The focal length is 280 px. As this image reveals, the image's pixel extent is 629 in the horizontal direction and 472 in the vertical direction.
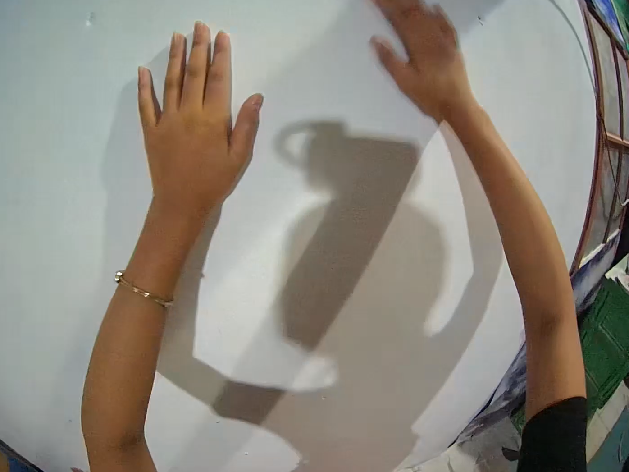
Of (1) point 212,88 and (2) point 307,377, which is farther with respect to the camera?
(2) point 307,377

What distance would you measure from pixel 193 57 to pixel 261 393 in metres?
0.461

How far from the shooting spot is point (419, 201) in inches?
12.18

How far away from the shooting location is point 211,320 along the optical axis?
307mm

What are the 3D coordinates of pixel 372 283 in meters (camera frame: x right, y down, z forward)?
(0.075, 0.060, 0.348)

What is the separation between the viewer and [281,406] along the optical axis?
0.429m

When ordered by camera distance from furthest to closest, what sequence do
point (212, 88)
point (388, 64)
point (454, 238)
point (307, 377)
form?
1. point (307, 377)
2. point (454, 238)
3. point (388, 64)
4. point (212, 88)

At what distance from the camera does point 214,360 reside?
0.335 m

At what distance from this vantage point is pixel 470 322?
1.497 feet

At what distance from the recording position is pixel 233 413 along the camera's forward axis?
408 millimetres

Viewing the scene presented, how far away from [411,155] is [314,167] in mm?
110

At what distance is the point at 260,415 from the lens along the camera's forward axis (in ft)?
1.407

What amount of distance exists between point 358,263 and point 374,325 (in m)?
0.118

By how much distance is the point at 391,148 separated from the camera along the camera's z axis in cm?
27.3

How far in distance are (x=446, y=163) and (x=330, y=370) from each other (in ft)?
1.156

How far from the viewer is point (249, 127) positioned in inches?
8.70

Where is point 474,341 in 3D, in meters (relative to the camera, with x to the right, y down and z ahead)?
(0.363, 0.226, 0.509)

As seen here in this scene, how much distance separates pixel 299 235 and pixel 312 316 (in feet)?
0.390

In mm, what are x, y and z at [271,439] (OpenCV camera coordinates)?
(-86, 444, 480)

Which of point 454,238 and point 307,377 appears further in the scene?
point 307,377

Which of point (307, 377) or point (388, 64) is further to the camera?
point (307, 377)

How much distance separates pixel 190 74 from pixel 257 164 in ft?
0.351

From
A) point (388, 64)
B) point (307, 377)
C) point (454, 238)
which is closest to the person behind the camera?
point (388, 64)
